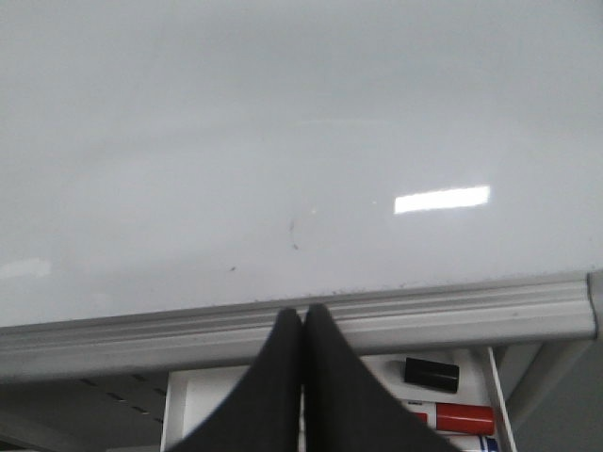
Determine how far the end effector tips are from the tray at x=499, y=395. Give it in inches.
about 7.7 in
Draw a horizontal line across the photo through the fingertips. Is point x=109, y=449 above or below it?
below
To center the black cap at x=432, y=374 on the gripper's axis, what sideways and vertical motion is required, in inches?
right 3.1 in, down 4.7 in
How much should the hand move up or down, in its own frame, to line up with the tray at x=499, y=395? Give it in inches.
down 4.6 in
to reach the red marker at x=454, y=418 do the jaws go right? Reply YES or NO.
YES
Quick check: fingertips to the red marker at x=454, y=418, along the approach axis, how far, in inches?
about 4.4 in
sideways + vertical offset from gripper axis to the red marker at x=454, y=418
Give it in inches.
right 3.4 in, down 5.2 in
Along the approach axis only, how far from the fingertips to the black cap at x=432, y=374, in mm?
about 132 mm
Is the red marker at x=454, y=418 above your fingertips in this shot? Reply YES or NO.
NO
